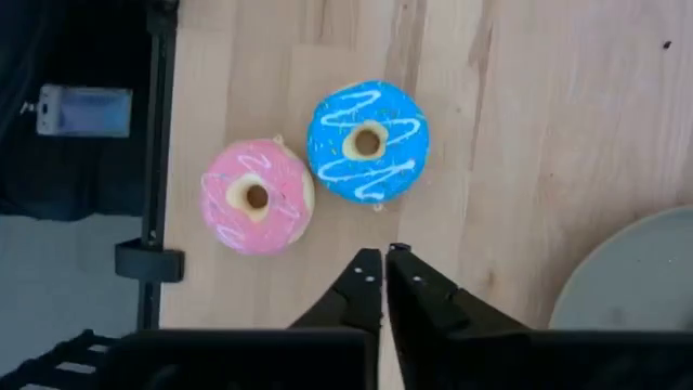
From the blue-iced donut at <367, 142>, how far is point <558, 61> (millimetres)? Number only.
143

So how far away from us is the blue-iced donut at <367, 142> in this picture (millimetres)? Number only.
241

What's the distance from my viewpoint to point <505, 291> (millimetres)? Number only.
258

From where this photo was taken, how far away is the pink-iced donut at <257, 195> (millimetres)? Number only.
257

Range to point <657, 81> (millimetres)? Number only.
235

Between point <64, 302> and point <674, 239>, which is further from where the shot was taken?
point <64, 302>

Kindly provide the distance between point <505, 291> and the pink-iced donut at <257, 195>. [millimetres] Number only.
196

